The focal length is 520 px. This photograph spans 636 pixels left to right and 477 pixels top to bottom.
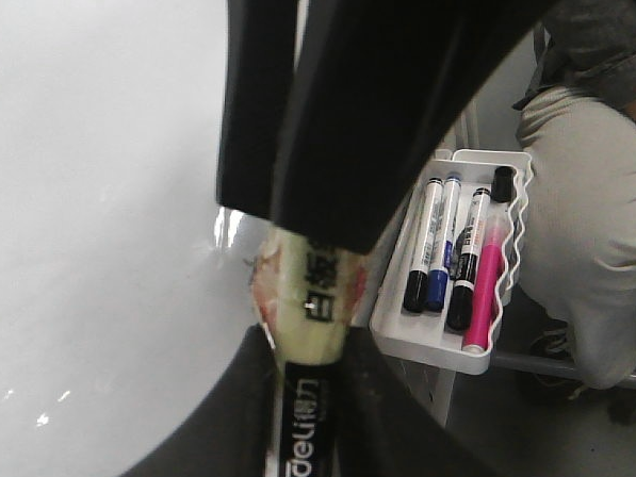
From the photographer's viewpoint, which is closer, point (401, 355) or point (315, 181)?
point (315, 181)

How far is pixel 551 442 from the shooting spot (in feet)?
3.152

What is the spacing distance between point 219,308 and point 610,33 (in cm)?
69.7

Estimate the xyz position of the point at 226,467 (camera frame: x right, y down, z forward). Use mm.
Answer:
(-11, 28, 66)

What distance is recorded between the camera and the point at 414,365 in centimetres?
41.5

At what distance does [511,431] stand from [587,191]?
1.740 feet

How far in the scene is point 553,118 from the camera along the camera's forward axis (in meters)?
0.747

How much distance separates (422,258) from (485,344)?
9.2cm

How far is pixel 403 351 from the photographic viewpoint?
39.3 cm

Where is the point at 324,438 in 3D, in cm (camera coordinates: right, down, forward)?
(0.1, 3.8, 10.3)

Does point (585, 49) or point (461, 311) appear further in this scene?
point (585, 49)

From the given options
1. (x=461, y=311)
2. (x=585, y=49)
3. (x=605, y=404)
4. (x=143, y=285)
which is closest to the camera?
(x=143, y=285)

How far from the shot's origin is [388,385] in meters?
0.089

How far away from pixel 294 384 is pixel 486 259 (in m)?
0.348

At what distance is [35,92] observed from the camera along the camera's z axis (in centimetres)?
19.9

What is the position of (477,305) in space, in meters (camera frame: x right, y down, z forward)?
(0.118, 0.049, 0.393)

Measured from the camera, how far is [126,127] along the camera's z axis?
0.698 feet

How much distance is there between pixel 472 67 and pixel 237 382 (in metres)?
0.066

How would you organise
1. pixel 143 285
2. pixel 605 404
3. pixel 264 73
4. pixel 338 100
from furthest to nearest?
1. pixel 605 404
2. pixel 143 285
3. pixel 264 73
4. pixel 338 100

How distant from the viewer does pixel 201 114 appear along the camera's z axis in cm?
23.5

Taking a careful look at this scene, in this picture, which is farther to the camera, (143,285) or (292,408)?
(143,285)

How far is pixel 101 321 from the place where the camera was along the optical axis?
0.178 m
